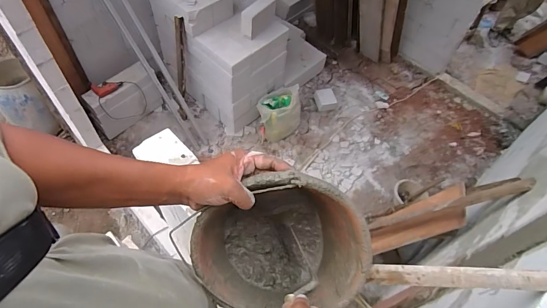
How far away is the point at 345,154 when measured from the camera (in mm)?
2880

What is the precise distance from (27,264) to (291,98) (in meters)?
2.528

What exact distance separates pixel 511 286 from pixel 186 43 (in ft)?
7.531

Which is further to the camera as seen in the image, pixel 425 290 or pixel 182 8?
pixel 182 8

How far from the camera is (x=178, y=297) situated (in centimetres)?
37.4

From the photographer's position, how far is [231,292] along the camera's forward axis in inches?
20.80

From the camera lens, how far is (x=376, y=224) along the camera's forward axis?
2245 mm

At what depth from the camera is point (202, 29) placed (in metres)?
2.390

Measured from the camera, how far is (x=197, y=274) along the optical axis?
1.640 feet

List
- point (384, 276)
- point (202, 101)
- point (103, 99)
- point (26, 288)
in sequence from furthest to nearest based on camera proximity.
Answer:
point (202, 101)
point (103, 99)
point (384, 276)
point (26, 288)

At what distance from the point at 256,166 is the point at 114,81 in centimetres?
242.2

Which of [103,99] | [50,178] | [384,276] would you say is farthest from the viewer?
[103,99]

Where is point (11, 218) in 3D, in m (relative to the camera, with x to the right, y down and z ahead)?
(-0.183, 0.045, 0.229)

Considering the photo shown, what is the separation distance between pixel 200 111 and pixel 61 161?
2.532 metres

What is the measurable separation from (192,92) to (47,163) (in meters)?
2.465

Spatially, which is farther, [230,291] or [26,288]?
[230,291]

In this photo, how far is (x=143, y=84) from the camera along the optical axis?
2.659 meters

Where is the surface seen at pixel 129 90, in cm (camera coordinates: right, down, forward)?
(-112.5, -49.6, 261.1)

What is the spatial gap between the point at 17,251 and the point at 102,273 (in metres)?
0.087

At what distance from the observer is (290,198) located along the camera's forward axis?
25.35 inches

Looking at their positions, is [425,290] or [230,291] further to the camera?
[425,290]

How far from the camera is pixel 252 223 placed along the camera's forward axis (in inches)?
24.07

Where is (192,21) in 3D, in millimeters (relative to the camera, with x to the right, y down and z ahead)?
(-561, -917, 2337)
